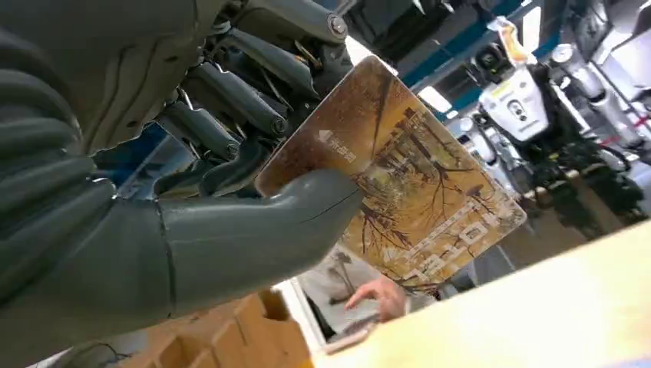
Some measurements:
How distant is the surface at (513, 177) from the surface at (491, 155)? About 0.170 m.
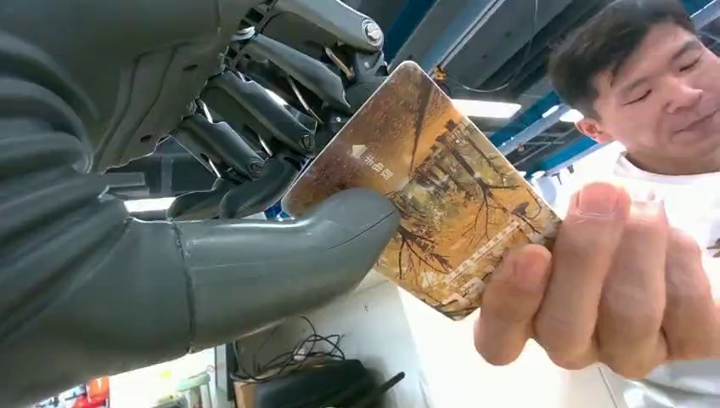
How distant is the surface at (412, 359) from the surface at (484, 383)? About 0.326 m.
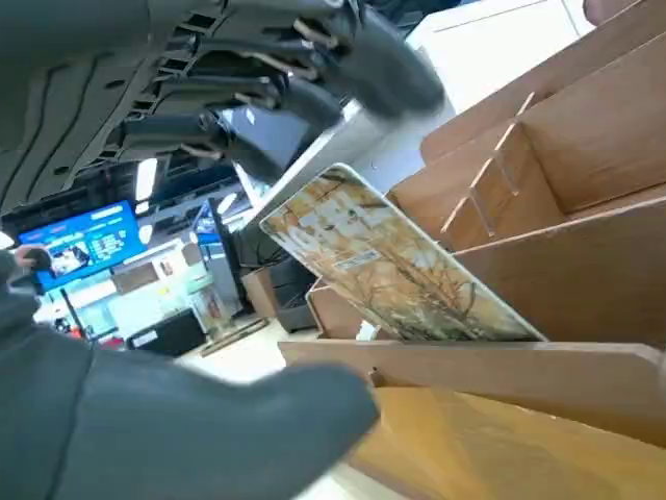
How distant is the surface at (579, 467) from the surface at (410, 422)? About 0.063 m.
